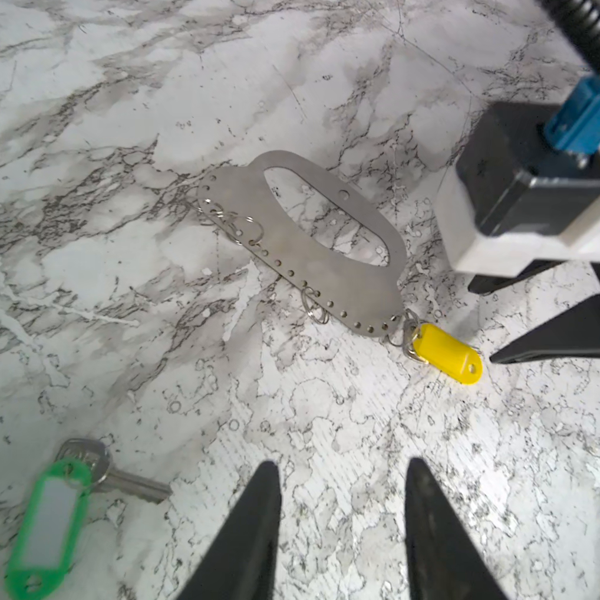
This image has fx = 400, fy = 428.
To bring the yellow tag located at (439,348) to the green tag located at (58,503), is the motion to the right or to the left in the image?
left
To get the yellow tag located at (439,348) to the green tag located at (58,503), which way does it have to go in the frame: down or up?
down
